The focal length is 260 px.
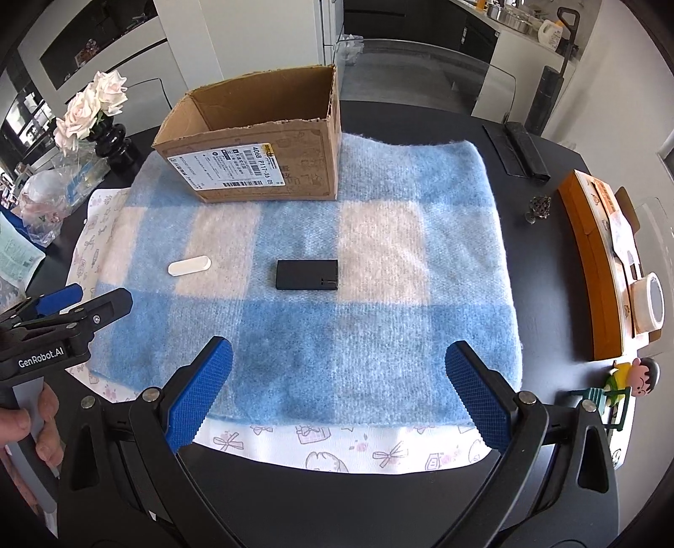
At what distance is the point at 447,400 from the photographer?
234mm

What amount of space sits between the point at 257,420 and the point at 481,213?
0.365 meters

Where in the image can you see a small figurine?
(623,379)

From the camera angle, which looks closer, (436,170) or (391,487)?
(391,487)

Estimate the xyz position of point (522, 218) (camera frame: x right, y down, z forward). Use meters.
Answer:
(0.289, -0.085, 0.316)

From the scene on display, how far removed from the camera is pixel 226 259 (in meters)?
0.287

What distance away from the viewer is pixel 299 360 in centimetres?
25.0

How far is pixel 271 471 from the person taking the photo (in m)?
0.232

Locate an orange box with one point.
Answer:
(598,261)

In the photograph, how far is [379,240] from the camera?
0.286 m

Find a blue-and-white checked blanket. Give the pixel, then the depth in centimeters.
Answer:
(320, 337), 25.7 centimeters

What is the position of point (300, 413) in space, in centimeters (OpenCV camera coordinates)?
(-3.5, 14.3, 23.5)

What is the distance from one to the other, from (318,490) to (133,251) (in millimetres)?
408

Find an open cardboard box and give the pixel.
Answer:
[257, 143]

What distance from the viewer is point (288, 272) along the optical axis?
0.277m

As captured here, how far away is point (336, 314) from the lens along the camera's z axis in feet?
0.864

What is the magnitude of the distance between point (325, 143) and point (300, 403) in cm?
25.7

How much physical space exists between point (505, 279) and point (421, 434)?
8.12 inches

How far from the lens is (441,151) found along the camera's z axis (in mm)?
317

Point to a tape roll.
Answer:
(648, 307)

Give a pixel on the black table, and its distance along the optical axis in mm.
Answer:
(539,269), 289 mm
